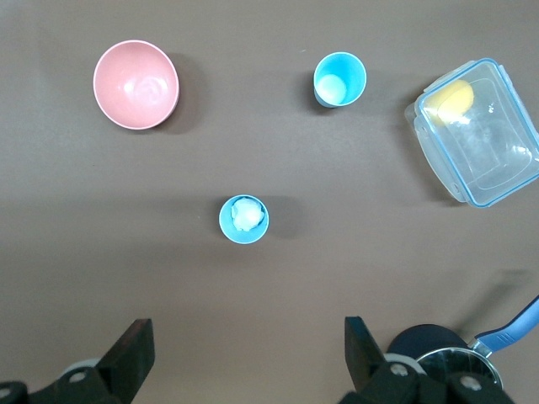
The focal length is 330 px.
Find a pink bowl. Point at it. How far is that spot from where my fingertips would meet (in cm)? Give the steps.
Where the fingertips would meet: at (250, 321), depth ~ 16.4 cm
Pink bowl: at (136, 77), depth ~ 53.6 cm
Ahead = object depth - fingertip depth = 53.6 - 16.4 = 37.2 cm
Right of the fingertips ~ -21.4 cm
Down from the fingertips ~ -26.8 cm
Straight-line distance = sqrt(ahead**2 + right**2 + down**2) = sqrt(37.2**2 + (-21.4)**2 + (-26.8)**2) = 50.6 cm
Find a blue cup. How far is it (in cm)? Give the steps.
Pixel: (339, 73)
Opposite edges: (339, 52), (339, 106)
Span in pixels = 106 - 52 = 54 px
Actual span ~ 8.7 cm
Distance = focal length * actual span / span in pixels = 330 * 8.7 / 54 = 53.2 cm
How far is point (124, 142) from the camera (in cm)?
56.8
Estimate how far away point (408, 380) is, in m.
0.098
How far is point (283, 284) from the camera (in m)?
0.595
